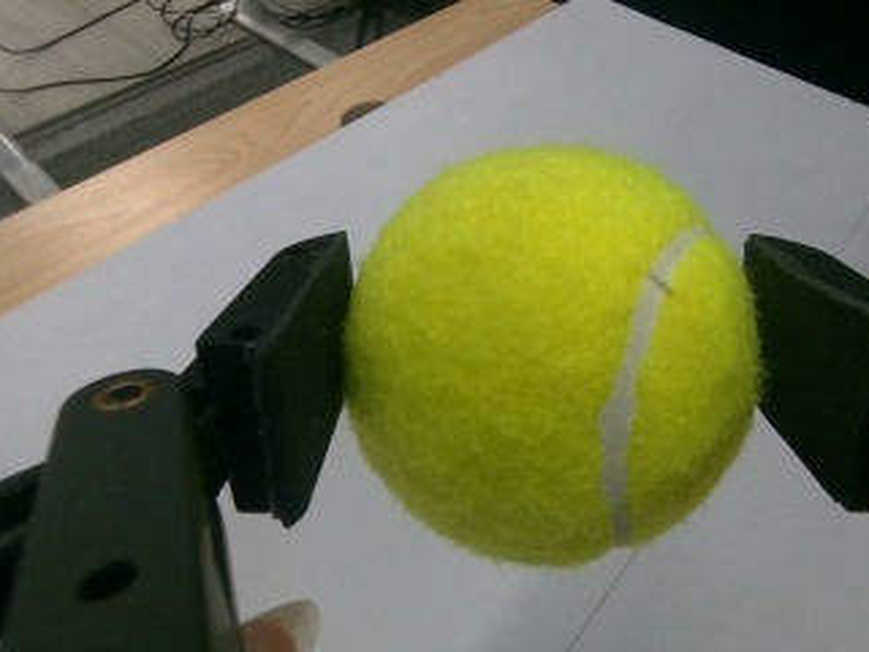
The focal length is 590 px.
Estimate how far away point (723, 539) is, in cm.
23.8
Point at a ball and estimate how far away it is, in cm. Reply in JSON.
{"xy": [549, 354], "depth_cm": 8.1}
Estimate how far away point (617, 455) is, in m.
0.08
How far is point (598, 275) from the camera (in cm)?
8.2
